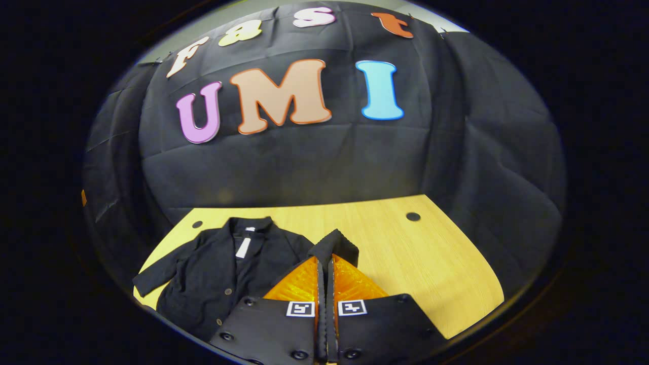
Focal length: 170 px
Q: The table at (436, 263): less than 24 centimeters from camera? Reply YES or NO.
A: NO
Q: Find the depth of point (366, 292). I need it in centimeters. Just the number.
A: 8.1
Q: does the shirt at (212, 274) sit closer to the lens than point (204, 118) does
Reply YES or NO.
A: YES
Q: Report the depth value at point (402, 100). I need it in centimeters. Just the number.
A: 49.8
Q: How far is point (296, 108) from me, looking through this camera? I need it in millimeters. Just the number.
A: 538
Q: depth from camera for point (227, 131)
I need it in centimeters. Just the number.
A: 56.2
